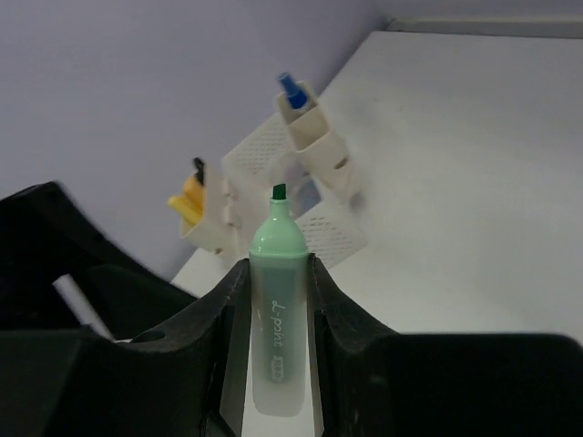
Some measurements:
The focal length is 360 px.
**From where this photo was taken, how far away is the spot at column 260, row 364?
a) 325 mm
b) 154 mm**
b

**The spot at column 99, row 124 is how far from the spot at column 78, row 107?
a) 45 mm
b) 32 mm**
b

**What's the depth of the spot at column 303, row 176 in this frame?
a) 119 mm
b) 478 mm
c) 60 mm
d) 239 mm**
b

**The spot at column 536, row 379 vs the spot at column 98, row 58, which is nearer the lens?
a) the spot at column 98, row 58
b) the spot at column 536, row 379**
b

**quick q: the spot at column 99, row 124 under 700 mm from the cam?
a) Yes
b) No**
a

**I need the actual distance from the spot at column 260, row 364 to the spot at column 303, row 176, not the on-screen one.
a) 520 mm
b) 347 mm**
b

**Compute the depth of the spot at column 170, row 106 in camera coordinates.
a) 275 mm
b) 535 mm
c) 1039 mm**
b

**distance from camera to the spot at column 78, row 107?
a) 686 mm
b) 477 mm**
b

